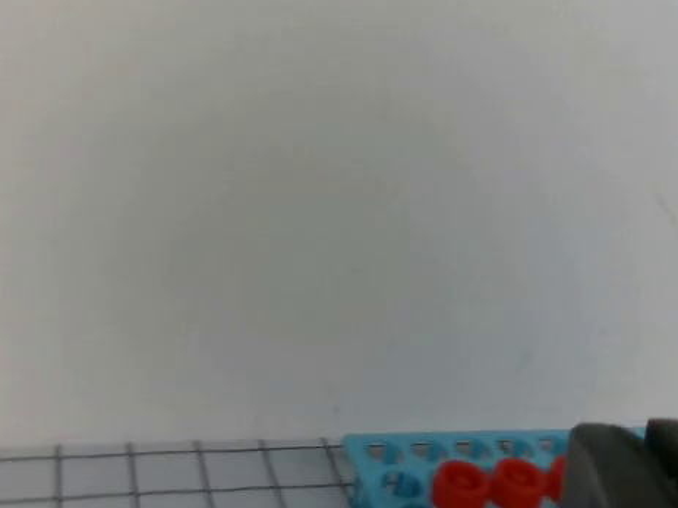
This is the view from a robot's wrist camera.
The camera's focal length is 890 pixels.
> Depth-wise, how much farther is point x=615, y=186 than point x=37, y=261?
8.8cm
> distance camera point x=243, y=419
65.7cm
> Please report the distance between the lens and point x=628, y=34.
60.7cm
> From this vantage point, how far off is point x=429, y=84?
58.6cm
